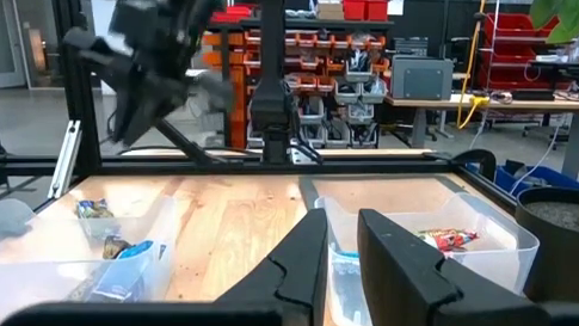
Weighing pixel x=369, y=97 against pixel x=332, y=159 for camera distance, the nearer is pixel x=332, y=159.
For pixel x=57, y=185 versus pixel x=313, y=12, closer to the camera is pixel x=57, y=185.
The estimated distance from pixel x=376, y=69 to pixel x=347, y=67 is 0.2 m.
